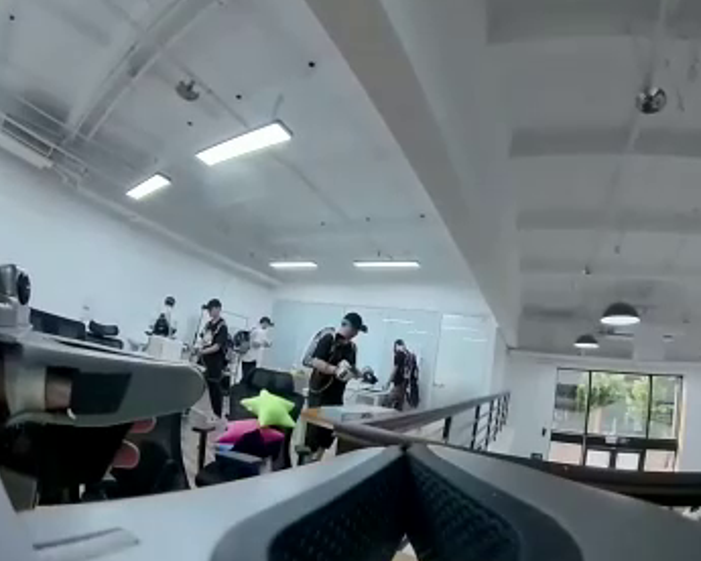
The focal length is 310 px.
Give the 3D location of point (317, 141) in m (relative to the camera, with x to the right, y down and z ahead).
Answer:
(-0.425, -1.664, 3.569)

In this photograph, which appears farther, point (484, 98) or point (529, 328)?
point (529, 328)

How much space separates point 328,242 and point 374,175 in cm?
231.5

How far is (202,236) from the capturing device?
19.101ft

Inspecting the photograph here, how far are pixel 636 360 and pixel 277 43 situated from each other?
8197 mm

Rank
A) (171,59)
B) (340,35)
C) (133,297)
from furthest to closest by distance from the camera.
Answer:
(133,297) → (171,59) → (340,35)

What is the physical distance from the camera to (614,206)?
2945mm

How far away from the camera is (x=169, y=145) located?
400.8cm

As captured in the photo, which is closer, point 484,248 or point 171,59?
point 484,248

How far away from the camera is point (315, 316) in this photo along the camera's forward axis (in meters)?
6.41

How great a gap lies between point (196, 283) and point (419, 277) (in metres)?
4.33

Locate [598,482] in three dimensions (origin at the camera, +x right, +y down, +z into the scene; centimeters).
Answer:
(53.8, 46.3, 46.4)

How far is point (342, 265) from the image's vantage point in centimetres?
641.6

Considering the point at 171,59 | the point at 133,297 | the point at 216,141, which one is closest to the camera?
the point at 171,59

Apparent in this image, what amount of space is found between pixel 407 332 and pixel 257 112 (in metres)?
4.27

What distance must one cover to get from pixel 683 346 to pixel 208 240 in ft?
33.17

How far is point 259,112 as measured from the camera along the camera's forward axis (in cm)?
323.6

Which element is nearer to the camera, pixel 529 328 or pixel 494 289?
pixel 494 289

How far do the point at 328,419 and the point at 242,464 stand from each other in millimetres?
1024

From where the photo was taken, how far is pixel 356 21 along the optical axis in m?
0.78

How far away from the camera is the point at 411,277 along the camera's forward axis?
596.4cm

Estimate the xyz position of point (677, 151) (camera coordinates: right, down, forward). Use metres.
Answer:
(3.220, -1.401, 1.896)

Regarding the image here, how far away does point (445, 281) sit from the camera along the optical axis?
5.65 m
